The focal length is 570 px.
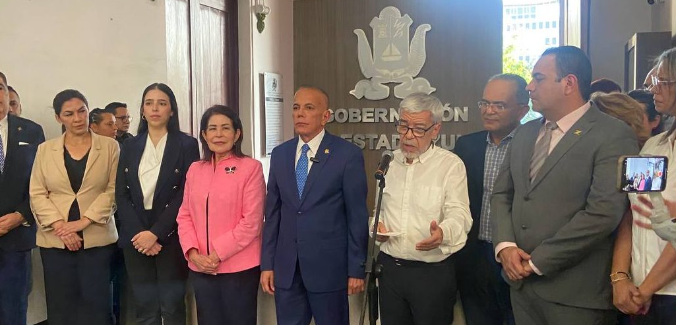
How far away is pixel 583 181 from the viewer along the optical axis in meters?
1.86

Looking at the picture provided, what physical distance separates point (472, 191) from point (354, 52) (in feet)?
8.00

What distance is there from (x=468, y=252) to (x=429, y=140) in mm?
542

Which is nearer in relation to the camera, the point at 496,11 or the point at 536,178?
the point at 536,178

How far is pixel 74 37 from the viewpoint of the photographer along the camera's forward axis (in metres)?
3.73

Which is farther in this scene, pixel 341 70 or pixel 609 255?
pixel 341 70

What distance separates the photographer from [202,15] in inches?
207

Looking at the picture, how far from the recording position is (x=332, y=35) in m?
4.72

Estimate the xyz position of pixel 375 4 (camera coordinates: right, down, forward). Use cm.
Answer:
(31, -130, 462)

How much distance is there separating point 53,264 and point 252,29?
11.9 feet

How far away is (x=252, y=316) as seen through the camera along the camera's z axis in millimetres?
2529

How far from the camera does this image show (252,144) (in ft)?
19.2

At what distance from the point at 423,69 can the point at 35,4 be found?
2743mm

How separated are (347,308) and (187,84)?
125 inches

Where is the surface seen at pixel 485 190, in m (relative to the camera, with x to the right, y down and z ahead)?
(0.64, 0.12, 2.46)

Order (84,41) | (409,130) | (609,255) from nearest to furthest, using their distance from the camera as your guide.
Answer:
(609,255)
(409,130)
(84,41)

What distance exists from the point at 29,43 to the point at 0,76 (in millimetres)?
488

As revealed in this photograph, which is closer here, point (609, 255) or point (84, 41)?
point (609, 255)

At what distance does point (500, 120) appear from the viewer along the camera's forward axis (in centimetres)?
249

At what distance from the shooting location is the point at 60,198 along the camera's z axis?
9.09 feet

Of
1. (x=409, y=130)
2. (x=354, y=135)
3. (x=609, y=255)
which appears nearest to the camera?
(x=609, y=255)

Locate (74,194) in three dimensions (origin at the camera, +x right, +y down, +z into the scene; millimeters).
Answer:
(-1285, 154, 2780)

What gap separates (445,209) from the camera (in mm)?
2211
